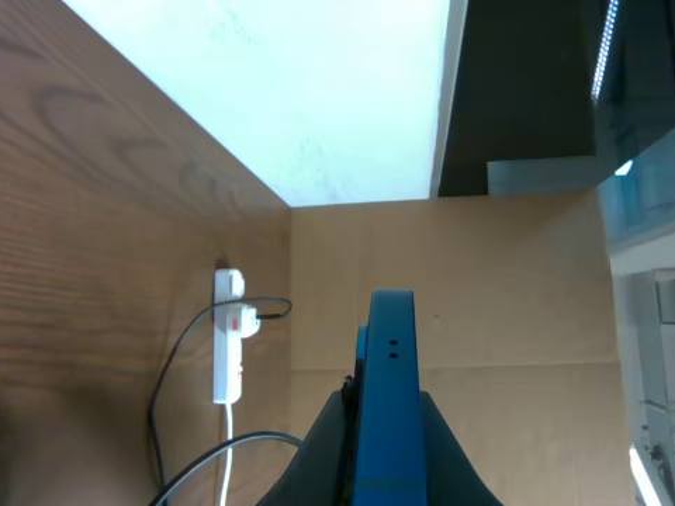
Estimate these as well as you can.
Hey, which is nearer the camera, point x=206, y=346 or point x=536, y=366? Point x=206, y=346.
How far does point x=461, y=212 lie from the point of view of this shot (mm)? 1088 millimeters.
which is deeper point x=447, y=174 or point x=177, y=155 Point x=447, y=174.
Tell me how far into the scene point x=564, y=479 sits, measured from the camera. Use mm. 940 millimeters.
